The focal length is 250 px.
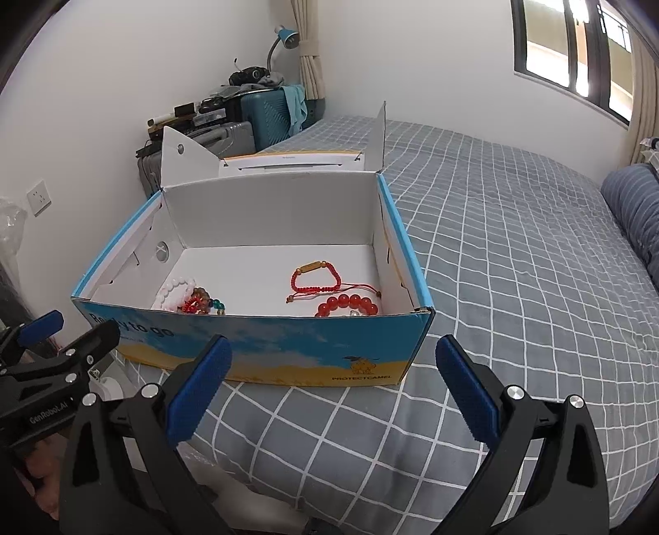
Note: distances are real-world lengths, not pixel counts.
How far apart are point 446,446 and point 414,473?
0.038m

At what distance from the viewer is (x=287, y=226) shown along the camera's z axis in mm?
372

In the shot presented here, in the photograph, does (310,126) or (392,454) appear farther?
(310,126)

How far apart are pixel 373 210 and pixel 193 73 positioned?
3.595 ft

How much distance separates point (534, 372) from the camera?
0.207m

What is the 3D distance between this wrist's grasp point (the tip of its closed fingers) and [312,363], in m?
0.076

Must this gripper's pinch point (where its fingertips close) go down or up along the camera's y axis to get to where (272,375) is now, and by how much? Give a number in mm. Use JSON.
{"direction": "down", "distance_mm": 60}

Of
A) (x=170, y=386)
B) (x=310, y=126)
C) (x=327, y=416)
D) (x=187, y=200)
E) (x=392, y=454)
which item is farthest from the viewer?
(x=310, y=126)

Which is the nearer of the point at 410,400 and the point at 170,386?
the point at 170,386

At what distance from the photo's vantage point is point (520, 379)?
206 mm

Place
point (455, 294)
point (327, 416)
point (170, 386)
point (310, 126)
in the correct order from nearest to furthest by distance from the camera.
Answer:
point (170, 386), point (327, 416), point (455, 294), point (310, 126)

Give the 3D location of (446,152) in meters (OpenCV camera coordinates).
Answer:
(0.430, -0.452, 0.850)

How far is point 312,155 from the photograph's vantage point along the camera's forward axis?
1.757ft

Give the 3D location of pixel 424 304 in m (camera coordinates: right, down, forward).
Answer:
(0.056, 0.024, 0.155)

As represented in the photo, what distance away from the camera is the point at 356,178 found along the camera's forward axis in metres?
0.323

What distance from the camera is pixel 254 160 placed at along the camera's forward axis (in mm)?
535

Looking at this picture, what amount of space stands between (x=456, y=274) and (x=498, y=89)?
3.561 feet

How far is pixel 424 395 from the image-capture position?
212 millimetres

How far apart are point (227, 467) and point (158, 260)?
304 mm

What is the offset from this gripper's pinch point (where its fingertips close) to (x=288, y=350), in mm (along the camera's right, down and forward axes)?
(-36, 23, 46)

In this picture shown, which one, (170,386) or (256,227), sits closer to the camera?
(170,386)

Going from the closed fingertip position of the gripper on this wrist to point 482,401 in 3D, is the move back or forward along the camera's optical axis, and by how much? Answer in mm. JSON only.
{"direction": "back", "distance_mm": 65}

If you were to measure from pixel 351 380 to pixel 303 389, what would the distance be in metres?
0.049

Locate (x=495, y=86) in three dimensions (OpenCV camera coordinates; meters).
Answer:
(0.725, -0.827, 0.759)

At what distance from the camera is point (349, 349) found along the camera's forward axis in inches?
6.89

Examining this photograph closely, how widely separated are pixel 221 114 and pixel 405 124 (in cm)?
82.6

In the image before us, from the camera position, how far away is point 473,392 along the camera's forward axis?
0.072m
